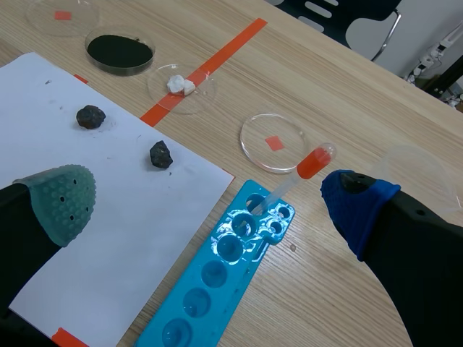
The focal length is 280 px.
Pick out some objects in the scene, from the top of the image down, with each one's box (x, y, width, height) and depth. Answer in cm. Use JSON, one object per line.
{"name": "clear petri dish", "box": [26, 0, 73, 36], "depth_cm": 38.7}
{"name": "clear petri dish", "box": [85, 25, 70, 51], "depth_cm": 37.8}
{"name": "black powder", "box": [87, 35, 66, 33], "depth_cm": 37.5}
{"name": "white paper sheet", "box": [0, 53, 232, 294], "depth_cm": 29.2}
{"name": "clear petri dish", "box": [148, 64, 68, 50], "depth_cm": 37.9}
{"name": "white rock", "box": [167, 75, 18, 19], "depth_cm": 35.9}
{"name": "white rock", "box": [184, 80, 12, 15], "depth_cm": 36.4}
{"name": "black rock", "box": [76, 105, 30, 24], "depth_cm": 30.2}
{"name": "clear petri dish", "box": [240, 113, 70, 61], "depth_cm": 36.4}
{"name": "black rock", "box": [150, 141, 23, 28], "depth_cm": 29.8}
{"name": "plastic pipette", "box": [252, 143, 84, 72], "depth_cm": 16.4}
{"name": "clear petri dish", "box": [368, 145, 93, 70], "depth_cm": 40.1}
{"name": "blue test tube rack", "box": [135, 180, 160, 167], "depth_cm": 18.6}

